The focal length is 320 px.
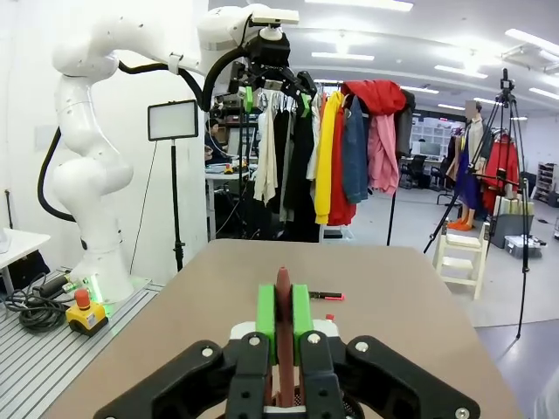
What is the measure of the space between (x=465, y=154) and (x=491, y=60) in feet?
5.11

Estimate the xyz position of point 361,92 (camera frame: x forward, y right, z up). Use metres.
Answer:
(1.729, 0.478, 0.745)

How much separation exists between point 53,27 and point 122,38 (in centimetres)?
138.5

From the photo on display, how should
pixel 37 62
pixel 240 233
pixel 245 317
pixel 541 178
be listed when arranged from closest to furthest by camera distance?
pixel 245 317 → pixel 37 62 → pixel 240 233 → pixel 541 178

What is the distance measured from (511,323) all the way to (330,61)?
16.447 ft

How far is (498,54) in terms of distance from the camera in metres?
3.23

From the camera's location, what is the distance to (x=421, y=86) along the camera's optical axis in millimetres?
5127

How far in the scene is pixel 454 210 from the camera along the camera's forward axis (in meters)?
4.42

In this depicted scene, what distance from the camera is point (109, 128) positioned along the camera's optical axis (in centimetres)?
146.2

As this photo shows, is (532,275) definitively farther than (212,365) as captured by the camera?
Yes

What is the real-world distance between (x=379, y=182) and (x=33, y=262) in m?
1.90

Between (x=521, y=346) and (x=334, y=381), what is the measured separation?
230.7 centimetres

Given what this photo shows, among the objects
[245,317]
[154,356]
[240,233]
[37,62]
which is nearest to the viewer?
[154,356]

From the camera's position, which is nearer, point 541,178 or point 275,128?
point 275,128

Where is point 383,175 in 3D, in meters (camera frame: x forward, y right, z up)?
(1.844, 0.629, 0.265)

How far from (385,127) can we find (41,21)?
85.26 inches

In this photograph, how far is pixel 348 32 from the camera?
3739 millimetres

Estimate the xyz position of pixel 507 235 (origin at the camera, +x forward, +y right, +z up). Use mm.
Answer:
(3151, 2744, -189)

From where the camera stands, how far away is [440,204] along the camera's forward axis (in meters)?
4.85

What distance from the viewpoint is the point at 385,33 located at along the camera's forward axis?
355.1 cm

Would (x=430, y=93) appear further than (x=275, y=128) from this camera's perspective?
Yes

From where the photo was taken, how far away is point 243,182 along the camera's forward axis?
3.05 metres

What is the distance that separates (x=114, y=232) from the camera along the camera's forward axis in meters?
0.76
